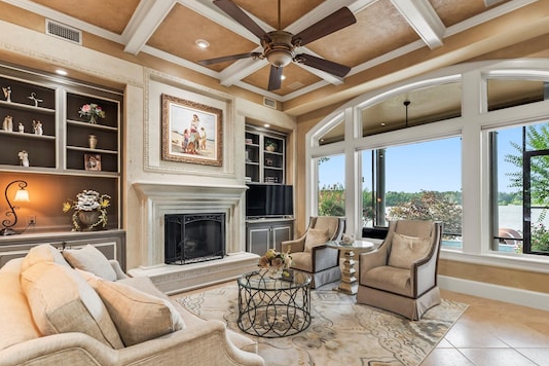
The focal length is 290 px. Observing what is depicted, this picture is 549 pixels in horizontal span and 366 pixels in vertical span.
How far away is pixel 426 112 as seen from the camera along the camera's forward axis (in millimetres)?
5100

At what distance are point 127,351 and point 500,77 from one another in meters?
4.87

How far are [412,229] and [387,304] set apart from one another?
3.34 ft

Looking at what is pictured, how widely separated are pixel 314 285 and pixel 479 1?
3.95 metres

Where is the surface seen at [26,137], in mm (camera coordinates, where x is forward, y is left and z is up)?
(3867, 3110, 563)

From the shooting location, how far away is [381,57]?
4341 millimetres

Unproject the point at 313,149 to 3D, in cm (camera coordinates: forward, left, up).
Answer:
(610, -84, 69)

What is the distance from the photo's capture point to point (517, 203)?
366 cm

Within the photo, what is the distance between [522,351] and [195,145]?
15.7ft

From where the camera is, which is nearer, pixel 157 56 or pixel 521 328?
pixel 521 328

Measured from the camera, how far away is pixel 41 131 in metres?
3.84

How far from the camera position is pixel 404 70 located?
4.15 metres

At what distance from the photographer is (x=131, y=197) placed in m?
4.14

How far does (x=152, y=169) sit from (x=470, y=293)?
188 inches

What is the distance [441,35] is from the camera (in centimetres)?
367

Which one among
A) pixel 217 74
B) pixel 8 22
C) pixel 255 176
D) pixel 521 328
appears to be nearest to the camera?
pixel 521 328

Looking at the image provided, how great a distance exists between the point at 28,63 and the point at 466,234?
5.96 meters

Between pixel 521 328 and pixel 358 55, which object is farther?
pixel 358 55

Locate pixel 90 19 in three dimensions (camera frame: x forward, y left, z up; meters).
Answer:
(3.76, 2.22, 1.98)

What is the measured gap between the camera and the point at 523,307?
3137mm

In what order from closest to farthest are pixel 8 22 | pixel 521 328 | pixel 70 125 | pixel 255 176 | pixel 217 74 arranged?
1. pixel 521 328
2. pixel 8 22
3. pixel 70 125
4. pixel 217 74
5. pixel 255 176

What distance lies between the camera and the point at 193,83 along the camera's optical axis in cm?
487
